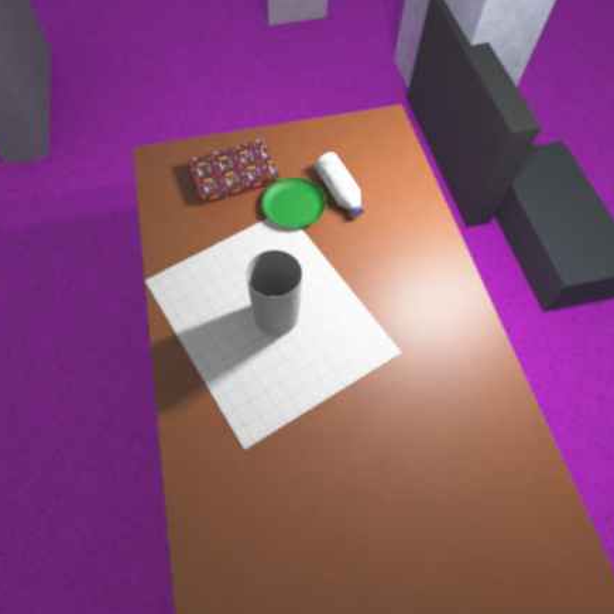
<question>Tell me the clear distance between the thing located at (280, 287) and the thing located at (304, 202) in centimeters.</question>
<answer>Approx. 19.8 cm.</answer>
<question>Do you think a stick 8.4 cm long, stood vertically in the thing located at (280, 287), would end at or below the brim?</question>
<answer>Yes.</answer>
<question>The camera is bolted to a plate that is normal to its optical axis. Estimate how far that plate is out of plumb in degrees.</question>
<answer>Approx. 61°.</answer>
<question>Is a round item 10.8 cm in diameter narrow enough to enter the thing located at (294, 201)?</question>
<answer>Yes.</answer>
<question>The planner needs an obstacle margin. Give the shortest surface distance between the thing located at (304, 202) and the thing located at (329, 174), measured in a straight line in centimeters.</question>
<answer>Approx. 1.8 cm.</answer>
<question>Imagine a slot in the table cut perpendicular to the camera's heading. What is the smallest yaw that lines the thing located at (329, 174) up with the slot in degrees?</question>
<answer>Approx. 65°.</answer>
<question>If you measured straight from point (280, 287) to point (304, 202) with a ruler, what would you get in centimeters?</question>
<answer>Approx. 30.3 cm.</answer>
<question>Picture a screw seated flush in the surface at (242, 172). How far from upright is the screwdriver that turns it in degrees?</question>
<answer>Approx. 0°.</answer>
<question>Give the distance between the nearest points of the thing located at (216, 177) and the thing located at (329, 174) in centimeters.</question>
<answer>Approx. 10.6 cm.</answer>
